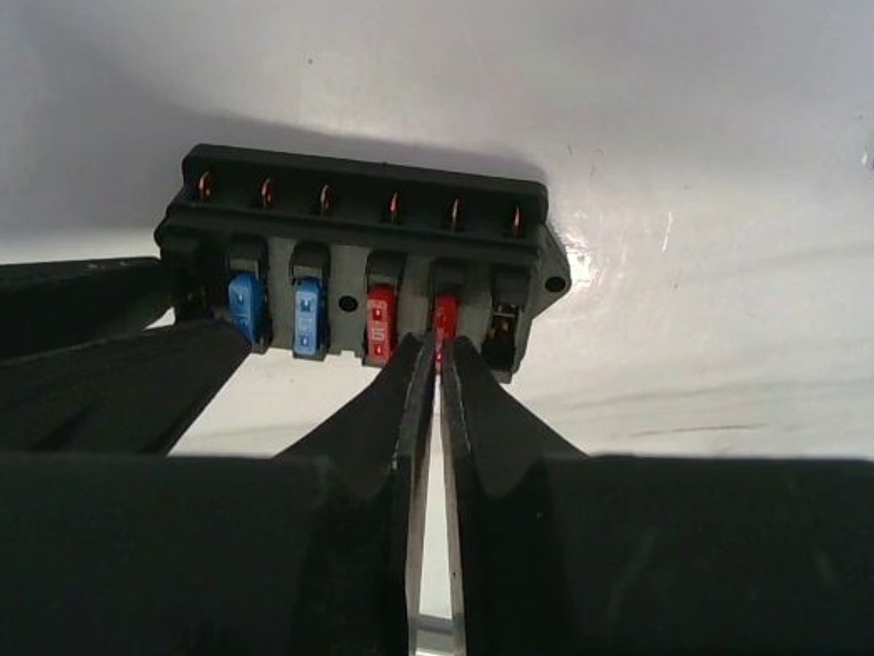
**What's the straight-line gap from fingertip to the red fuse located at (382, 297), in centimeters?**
1.5 centimeters.

